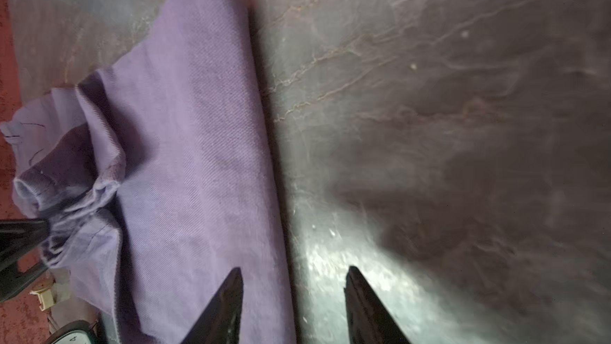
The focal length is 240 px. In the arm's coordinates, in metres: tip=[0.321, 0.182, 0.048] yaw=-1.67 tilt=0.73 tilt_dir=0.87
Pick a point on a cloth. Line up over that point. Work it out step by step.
Cloth: at (142, 150)
Going straight down, the gripper lands at: (327, 248)
Offset right in the picture ≈ -0.151 m
Offset up in the picture ≈ 0.040 m
Picture right, in the arm's axes = (cos(yaw), sin(yaw)) = (cos(-1.67), sin(-1.67)) = (-0.099, -0.995)
Picture up, in the arm's axes = (-sin(yaw), cos(yaw)) = (0.995, -0.099)
Move = offset right × picture right + offset up × picture up = -0.151 × (-0.099, -0.995) + 0.040 × (0.995, -0.099) = (0.055, 0.146) m
Goal = tip + move = (0.321, 0.182) + (0.055, 0.146) = (0.376, 0.328) m
Length of the move = √(0.055² + 0.146²) = 0.156 m
Lined up already (within 0.02 m)? 0.156 ≥ 0.02, so no
